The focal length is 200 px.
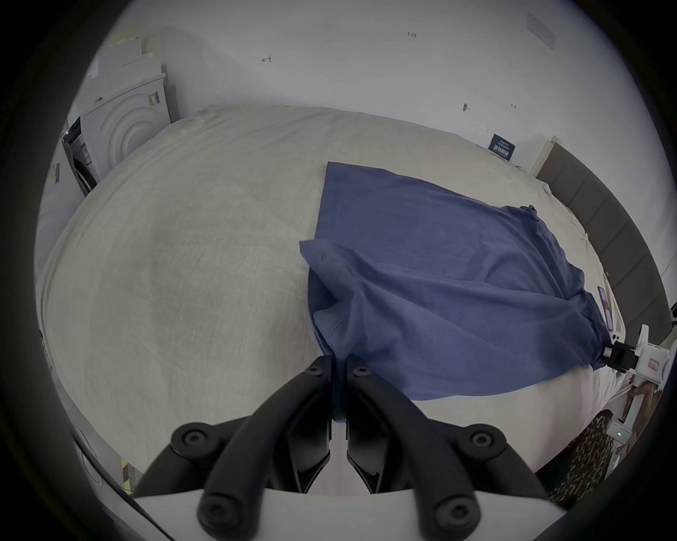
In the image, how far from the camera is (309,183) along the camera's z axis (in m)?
0.279

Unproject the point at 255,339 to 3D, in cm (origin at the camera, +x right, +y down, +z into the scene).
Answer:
(-7.1, 5.8, 15.3)

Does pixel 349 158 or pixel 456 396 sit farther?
pixel 349 158

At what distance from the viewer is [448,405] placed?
134 mm

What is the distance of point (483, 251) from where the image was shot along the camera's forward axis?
236mm

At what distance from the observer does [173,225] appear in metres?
0.211

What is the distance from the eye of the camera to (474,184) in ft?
1.253

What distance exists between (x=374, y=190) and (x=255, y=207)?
17.3 centimetres

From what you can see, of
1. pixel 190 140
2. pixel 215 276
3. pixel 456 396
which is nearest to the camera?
pixel 456 396

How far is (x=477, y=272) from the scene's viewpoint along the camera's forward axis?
209mm

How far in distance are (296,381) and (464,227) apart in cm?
30.8

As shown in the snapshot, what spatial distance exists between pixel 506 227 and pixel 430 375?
12.98 inches

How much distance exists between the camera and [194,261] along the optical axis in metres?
0.186

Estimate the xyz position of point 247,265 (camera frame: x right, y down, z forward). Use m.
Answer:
(-0.094, -0.005, 0.191)

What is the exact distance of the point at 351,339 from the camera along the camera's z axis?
121 mm

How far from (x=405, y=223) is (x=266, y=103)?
103.5 centimetres

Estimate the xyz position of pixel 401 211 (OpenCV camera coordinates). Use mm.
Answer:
(86, -84, 262)

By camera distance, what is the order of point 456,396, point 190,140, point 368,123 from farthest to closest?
point 368,123
point 190,140
point 456,396

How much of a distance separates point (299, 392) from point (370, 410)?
0.029 meters

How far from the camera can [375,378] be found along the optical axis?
8.2cm

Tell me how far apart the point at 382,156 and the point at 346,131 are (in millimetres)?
177

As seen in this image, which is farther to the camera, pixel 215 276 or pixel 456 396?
pixel 215 276

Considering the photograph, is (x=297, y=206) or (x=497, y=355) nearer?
(x=497, y=355)
